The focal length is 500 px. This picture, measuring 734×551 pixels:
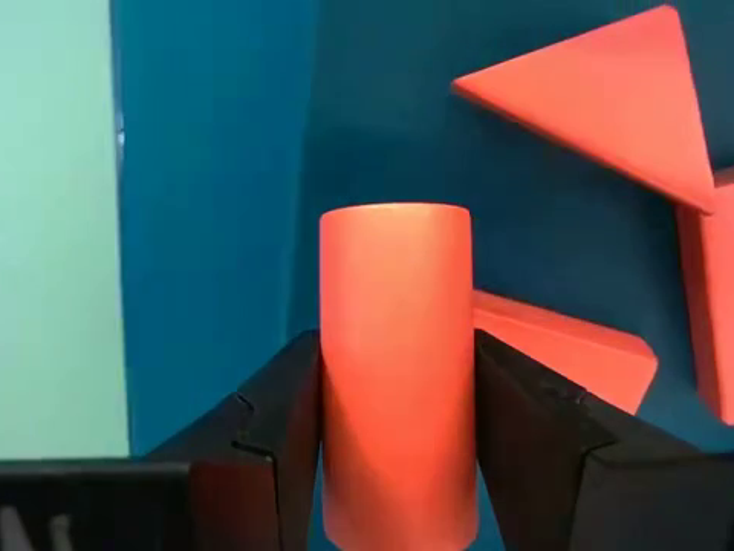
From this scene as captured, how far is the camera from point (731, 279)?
0.116m

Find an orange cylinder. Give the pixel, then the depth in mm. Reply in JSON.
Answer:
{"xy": [393, 360], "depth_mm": 84}

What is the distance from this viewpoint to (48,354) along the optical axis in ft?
0.639

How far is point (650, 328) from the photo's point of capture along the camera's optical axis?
0.140 metres

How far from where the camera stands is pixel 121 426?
0.201 m

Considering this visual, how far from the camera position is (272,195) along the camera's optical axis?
0.137 metres

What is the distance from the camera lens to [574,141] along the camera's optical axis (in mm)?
99

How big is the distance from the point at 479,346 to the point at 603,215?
62 mm

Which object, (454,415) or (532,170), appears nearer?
(454,415)

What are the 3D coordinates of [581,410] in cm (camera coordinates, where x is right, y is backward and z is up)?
(3.0, -7.0, -1.9)

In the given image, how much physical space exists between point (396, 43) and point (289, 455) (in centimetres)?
10.6

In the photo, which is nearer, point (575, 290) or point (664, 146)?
point (664, 146)

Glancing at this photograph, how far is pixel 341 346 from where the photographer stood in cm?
8.7

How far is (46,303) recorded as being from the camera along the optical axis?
18.5 cm

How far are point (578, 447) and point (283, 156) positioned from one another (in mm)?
105

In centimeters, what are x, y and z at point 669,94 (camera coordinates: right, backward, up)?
(5.8, -9.5, 3.5)

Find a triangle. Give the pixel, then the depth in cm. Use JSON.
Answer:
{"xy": [604, 98], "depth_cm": 9.7}

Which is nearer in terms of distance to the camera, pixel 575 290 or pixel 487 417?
pixel 487 417

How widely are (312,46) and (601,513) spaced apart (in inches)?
4.86
